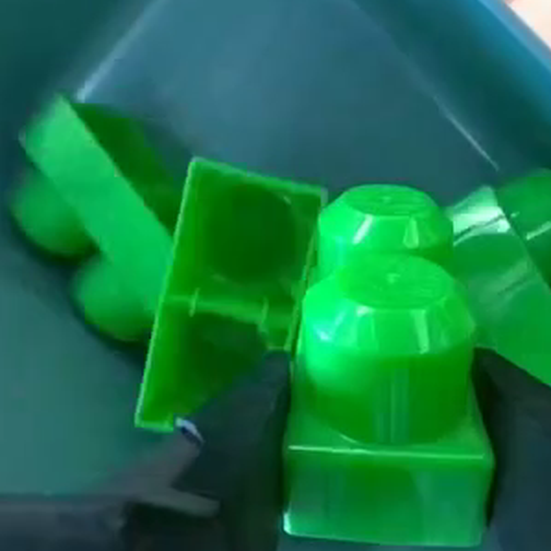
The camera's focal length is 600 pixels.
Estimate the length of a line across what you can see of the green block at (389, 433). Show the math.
Physical size ≈ 4.8 cm
Edges: (386, 544), (397, 235)
Size in the image = √((397 − 386)² + (544 − 235)²) = 309 px
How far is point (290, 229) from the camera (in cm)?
14.1
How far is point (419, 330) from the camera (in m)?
0.08
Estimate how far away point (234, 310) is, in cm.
13.5
